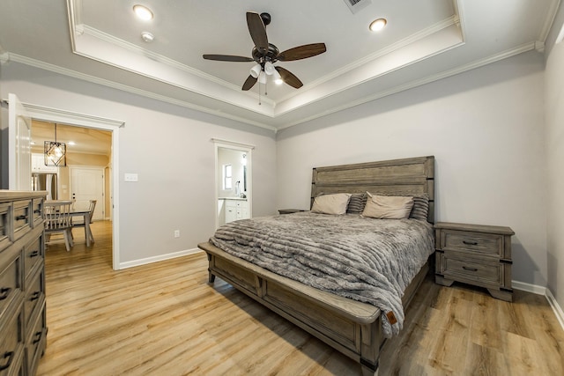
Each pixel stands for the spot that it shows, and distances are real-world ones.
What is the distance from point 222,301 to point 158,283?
3.14ft

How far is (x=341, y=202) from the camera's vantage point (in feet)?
11.0

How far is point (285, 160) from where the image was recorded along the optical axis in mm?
4898

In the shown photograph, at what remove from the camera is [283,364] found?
1.36 m

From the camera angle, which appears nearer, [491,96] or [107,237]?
[491,96]

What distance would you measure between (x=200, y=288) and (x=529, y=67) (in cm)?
421

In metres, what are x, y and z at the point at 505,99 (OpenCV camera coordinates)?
(2.46, -0.98, 2.43)

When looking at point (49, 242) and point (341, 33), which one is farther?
point (49, 242)

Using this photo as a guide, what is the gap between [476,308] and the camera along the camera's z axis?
6.42 ft

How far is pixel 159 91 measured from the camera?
3236 millimetres

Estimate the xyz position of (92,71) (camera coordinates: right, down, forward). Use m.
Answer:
(-2.34, -1.43, 2.72)

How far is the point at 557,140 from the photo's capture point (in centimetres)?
187

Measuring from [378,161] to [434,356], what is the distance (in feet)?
8.26

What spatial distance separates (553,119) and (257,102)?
3.69 metres

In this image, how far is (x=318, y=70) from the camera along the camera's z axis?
3.28 metres

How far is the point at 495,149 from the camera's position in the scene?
97.3 inches

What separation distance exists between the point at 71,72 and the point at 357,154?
406 centimetres

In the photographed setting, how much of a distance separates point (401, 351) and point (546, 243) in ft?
6.79

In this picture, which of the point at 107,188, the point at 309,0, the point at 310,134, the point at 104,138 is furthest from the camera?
the point at 107,188

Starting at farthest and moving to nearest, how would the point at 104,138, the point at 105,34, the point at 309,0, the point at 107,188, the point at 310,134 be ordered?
the point at 107,188, the point at 104,138, the point at 310,134, the point at 105,34, the point at 309,0

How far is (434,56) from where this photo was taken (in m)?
2.48

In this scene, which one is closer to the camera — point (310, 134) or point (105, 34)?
point (105, 34)

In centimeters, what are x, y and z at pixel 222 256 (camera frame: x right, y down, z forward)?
(-59, 68, 218)
